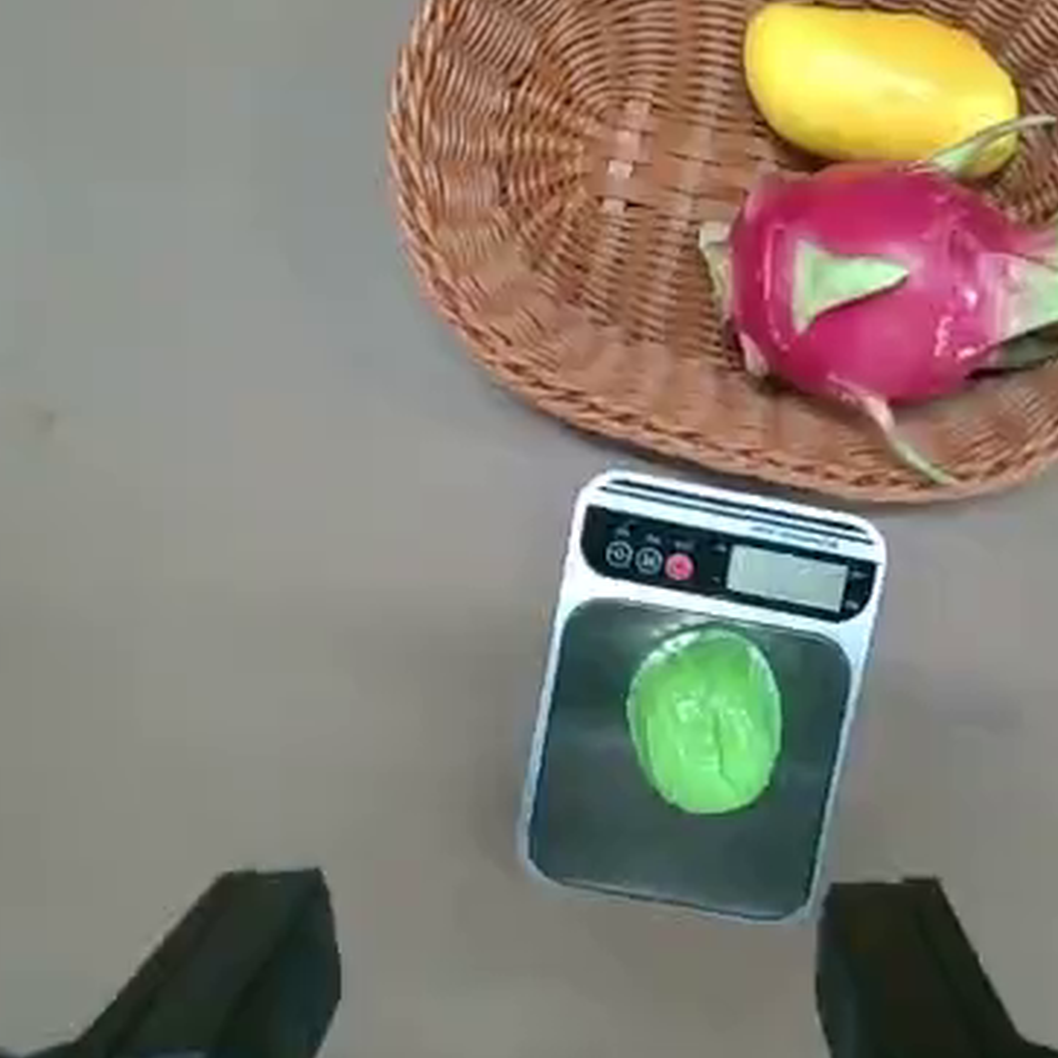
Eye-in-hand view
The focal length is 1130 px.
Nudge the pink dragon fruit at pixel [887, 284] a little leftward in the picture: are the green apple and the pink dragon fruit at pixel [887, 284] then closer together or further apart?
Closer together
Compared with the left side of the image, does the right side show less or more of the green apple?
More
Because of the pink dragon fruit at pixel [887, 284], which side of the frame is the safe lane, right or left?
Left
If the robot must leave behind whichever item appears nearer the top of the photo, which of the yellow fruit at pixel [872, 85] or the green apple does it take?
The green apple
